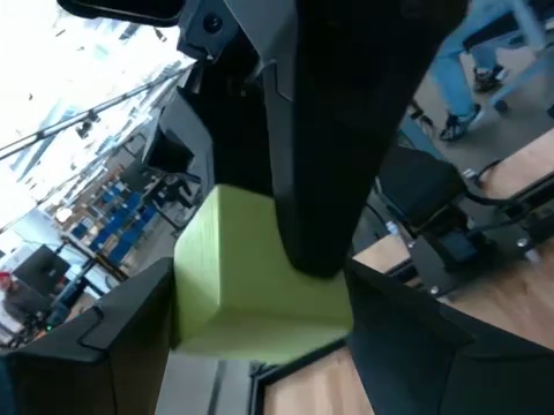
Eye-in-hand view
the light green block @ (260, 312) distance (gripper tips): 3.4 centimetres
